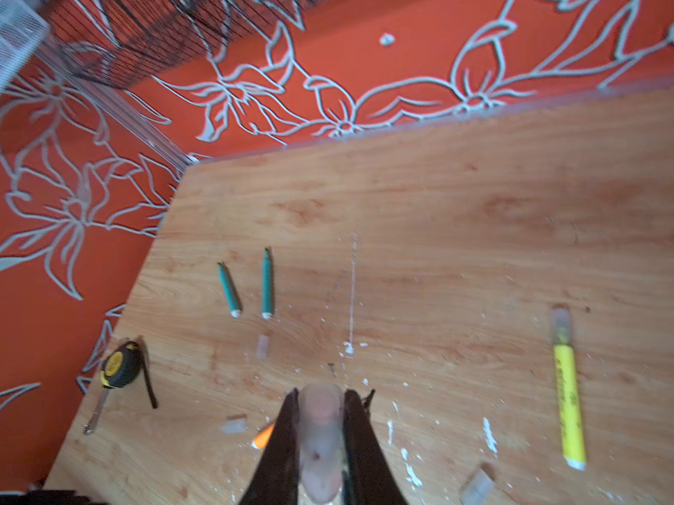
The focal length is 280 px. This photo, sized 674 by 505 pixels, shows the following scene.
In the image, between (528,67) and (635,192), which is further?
(528,67)

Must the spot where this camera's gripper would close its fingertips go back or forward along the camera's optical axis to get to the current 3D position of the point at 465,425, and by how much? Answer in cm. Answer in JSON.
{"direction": "forward", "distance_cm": 22.1}

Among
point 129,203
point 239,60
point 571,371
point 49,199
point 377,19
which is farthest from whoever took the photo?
point 129,203

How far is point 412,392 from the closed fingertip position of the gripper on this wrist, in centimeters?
29.0

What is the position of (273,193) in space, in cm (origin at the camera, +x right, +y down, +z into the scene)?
(-13.5, -11.6, 58.2)

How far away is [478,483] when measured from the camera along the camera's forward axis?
0.29 metres

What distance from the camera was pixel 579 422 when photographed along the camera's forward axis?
27.7 centimetres

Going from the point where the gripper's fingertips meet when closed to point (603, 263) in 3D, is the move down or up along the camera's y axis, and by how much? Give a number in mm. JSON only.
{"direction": "up", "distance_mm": 37}

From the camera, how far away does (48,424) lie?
21.75 inches

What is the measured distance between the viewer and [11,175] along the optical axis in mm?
490

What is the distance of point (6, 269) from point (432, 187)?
770 millimetres

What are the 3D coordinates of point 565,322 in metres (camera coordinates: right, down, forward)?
(0.239, 0.068, 0.313)

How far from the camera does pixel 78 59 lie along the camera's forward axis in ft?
1.78

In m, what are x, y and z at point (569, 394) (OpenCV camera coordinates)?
(0.219, 0.126, 0.284)

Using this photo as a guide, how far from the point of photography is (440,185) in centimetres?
43.9

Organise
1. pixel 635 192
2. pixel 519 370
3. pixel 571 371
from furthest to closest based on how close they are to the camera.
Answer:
pixel 635 192 > pixel 519 370 > pixel 571 371

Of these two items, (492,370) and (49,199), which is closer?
(492,370)

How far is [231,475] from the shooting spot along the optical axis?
1.281 feet

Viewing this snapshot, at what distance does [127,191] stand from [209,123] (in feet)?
0.87

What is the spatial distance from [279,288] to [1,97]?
610 millimetres

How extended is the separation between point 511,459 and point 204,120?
76.1cm

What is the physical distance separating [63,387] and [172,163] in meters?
0.55

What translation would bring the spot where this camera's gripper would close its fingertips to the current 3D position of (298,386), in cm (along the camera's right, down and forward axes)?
(-5.0, 13.0, 30.8)

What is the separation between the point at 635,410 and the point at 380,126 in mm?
496

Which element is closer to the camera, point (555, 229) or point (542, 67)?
point (555, 229)

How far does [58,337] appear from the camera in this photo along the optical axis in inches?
22.14

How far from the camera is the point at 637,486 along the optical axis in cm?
25.8
